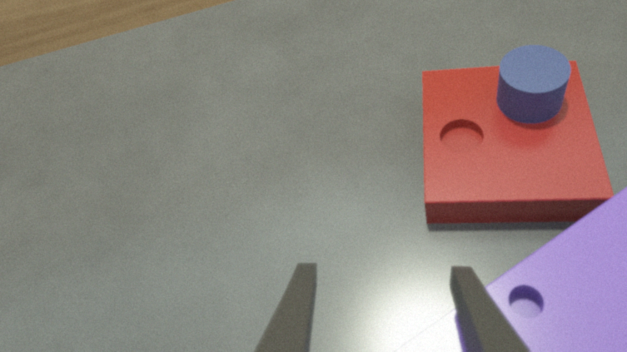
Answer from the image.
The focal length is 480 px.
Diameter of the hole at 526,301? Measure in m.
0.01 meters.
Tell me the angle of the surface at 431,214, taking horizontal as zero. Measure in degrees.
90 deg.
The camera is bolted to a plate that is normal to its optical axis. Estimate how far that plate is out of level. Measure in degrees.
36 deg.
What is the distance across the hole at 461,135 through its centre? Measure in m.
0.02 meters.
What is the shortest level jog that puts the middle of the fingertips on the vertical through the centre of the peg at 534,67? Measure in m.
0.13 meters.
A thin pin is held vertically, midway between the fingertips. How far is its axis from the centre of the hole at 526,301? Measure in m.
0.04 meters.
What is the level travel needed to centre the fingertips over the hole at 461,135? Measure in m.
0.10 meters.
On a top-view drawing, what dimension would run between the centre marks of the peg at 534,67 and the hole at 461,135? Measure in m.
0.04 meters.
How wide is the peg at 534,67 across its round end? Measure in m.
0.03 meters.
